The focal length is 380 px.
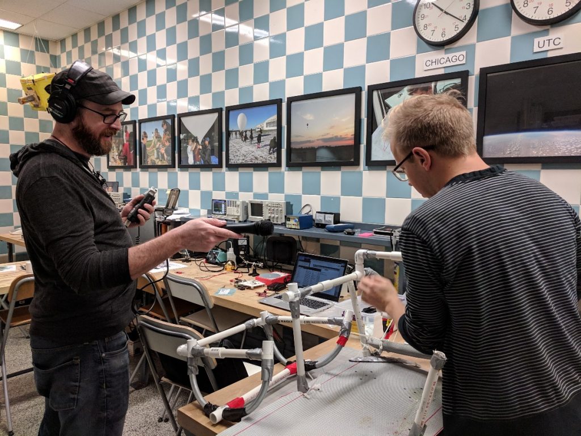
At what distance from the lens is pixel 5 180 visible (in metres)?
4.76

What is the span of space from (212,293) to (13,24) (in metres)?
4.53

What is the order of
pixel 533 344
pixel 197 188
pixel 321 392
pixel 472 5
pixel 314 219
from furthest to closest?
pixel 197 188
pixel 314 219
pixel 472 5
pixel 321 392
pixel 533 344

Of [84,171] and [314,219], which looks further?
[314,219]

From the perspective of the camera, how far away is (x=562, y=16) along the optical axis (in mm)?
1794

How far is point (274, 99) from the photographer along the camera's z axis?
2.95 meters

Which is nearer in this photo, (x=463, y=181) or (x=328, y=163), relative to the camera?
(x=463, y=181)

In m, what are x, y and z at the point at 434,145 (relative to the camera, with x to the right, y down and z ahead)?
(0.35, -0.17, 0.92)

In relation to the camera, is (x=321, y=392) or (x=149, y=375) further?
(x=149, y=375)

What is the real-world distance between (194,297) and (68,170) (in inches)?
49.0

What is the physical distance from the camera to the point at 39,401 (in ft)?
8.13

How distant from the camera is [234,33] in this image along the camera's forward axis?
321cm

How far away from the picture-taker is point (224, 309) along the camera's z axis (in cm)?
271

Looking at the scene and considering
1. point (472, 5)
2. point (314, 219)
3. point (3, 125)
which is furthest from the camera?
point (3, 125)

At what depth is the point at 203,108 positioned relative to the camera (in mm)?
3496

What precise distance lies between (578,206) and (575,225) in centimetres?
116

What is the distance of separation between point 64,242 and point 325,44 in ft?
7.31

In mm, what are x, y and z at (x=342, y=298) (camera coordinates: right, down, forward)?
(302, 470, 2232)

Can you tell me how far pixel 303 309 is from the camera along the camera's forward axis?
1988 mm

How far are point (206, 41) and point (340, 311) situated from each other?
272 cm

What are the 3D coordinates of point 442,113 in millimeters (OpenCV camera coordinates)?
(362, -248, 913)

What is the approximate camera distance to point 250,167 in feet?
10.4

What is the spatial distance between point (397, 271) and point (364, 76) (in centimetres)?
127
